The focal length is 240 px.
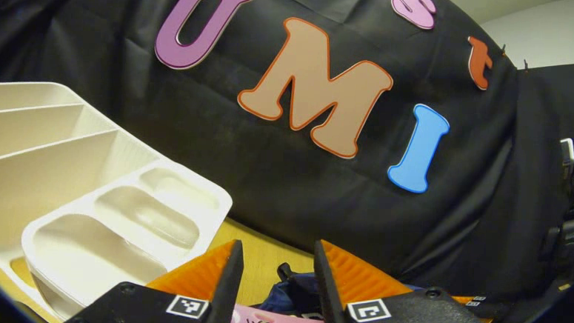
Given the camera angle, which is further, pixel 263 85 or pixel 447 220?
pixel 447 220

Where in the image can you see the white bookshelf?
[55,177]

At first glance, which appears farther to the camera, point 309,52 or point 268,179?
point 268,179

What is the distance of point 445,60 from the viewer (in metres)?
0.590

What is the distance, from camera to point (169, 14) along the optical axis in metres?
0.495

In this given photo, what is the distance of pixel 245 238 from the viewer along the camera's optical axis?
58.8cm

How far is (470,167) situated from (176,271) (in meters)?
0.876

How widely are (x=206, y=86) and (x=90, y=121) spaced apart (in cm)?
34.5

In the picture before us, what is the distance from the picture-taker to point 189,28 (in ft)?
1.635

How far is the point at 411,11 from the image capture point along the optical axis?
554 mm

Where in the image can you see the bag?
(292, 294)

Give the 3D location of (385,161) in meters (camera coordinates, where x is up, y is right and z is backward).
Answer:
(-0.006, 0.281, -0.637)

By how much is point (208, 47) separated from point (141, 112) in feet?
0.958

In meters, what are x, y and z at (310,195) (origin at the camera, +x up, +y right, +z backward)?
(-0.105, 0.064, -0.641)

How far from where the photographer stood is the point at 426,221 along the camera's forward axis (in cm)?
67.0

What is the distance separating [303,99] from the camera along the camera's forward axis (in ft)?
1.835

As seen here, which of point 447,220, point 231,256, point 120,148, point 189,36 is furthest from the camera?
point 447,220

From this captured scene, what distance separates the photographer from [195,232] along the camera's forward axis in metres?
0.197

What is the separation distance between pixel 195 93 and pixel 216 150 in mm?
177
